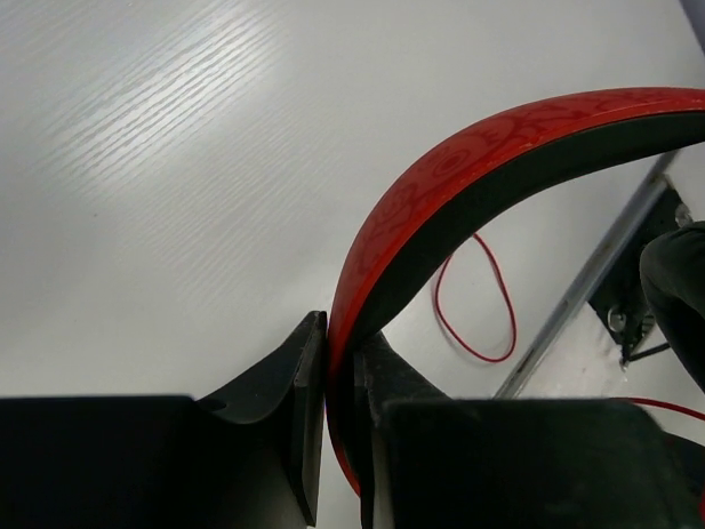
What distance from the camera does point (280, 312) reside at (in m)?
0.331

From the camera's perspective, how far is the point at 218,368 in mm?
312

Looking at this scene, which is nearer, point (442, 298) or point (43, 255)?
point (43, 255)

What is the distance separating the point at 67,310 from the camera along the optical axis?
0.896 feet

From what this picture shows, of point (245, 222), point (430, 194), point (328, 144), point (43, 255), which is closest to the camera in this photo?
point (430, 194)

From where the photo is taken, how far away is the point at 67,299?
0.896 feet

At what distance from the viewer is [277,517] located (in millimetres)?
62

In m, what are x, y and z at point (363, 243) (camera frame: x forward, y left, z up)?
(0.114, -0.003, 0.005)

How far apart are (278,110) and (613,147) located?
10.79 inches

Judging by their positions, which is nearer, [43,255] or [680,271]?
[680,271]

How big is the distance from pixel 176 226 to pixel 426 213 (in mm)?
243

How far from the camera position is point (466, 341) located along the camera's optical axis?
1.327 ft

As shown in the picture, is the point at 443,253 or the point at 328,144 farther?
the point at 328,144

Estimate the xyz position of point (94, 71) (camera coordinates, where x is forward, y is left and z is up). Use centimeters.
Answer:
(28.0, 16.1, 12.0)

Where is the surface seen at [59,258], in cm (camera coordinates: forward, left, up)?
(27.2, 17.8, 0.4)

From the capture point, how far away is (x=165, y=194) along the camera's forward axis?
297mm

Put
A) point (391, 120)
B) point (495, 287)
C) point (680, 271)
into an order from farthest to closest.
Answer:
point (495, 287), point (391, 120), point (680, 271)

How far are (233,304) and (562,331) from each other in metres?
0.332

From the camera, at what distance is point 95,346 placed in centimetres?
27.9

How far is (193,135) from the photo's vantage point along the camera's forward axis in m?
0.305

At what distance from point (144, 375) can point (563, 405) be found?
0.306 m

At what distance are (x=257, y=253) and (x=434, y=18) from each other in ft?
0.848

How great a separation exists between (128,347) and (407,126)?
0.892 ft
